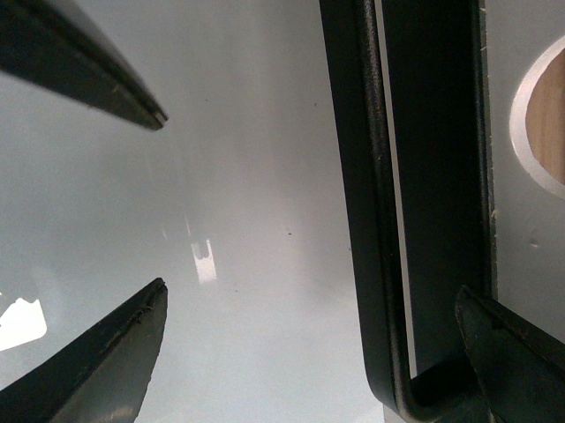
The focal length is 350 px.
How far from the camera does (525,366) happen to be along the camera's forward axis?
0.075 metres

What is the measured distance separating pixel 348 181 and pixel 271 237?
0.165m

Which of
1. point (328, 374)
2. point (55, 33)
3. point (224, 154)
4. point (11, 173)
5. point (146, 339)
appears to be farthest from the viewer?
point (328, 374)

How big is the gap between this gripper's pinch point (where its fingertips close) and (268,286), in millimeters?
162

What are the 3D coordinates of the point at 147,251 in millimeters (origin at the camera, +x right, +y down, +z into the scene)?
(-82, 22, 213)

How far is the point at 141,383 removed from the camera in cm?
8.6

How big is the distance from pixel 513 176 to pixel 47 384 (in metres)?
0.113

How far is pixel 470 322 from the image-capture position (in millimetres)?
93

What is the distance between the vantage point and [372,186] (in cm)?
8.5

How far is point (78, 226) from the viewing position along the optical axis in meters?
0.192

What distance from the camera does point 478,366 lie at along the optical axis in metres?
0.090

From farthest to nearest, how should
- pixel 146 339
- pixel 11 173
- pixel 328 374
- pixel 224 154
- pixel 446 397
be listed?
pixel 328 374 → pixel 224 154 → pixel 11 173 → pixel 446 397 → pixel 146 339

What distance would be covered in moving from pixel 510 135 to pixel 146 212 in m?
0.186

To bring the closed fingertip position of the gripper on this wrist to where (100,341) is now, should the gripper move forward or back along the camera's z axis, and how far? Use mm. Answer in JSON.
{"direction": "back", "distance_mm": 28}

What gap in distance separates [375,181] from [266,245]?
17.5cm

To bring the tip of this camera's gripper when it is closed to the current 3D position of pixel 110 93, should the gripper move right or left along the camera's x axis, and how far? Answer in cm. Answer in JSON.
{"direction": "left", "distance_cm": 4.8}

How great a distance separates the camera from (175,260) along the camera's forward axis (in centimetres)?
22.1

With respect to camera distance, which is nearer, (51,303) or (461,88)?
(461,88)

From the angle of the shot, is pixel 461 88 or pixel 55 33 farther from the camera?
pixel 461 88

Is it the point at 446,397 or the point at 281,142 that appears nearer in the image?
the point at 446,397

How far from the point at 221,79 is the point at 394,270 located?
181 mm

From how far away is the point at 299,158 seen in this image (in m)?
0.260

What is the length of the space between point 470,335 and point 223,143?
18.2 centimetres

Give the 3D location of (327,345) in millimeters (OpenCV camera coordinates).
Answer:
(38, 108, 293)

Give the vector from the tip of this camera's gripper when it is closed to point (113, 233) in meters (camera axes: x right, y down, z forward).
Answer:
(-0.105, -0.012, 0.101)

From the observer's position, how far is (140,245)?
0.210 m

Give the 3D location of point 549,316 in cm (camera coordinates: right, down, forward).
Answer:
(7.1, 2.7, 9.3)
